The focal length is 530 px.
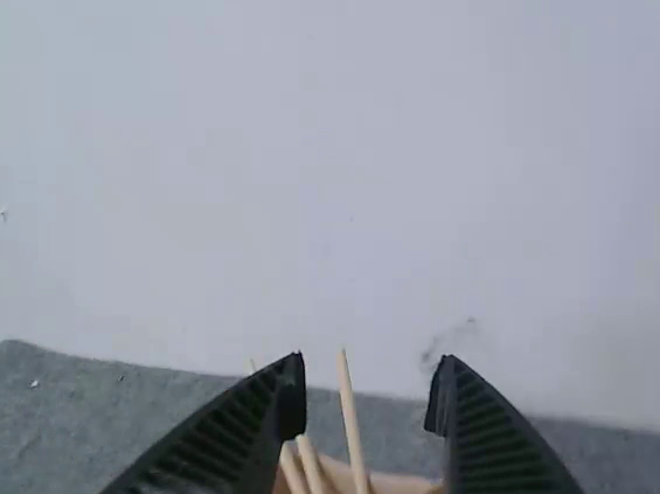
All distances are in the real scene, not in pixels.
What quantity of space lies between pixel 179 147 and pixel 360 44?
0.17m

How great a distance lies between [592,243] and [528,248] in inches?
1.57

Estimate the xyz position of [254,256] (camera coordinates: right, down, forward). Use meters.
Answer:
(-0.065, 0.008, 0.452)

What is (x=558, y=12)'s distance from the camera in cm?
28.3

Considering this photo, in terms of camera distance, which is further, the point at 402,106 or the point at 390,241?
the point at 390,241

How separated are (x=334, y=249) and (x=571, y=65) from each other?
0.21 meters

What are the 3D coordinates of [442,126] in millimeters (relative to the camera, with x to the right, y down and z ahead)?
(72, -77, 340)

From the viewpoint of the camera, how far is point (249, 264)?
1.507 feet

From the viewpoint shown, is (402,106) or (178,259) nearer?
(402,106)

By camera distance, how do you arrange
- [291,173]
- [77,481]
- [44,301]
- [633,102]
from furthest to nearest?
1. [44,301]
2. [77,481]
3. [291,173]
4. [633,102]

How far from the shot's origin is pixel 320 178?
0.39 meters

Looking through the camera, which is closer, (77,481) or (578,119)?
(578,119)

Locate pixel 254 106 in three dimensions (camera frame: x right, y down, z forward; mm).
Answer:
(-53, -99, 374)

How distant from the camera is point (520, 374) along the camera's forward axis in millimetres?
435

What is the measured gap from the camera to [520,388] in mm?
444

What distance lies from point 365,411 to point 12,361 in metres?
0.41

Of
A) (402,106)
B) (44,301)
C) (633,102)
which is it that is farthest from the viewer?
(44,301)

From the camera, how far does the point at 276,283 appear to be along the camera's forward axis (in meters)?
0.46

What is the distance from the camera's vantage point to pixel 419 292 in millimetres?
419

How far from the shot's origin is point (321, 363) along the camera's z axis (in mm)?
499

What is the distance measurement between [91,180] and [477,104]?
328 millimetres

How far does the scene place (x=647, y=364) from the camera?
393 millimetres

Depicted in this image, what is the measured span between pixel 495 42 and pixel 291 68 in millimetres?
128
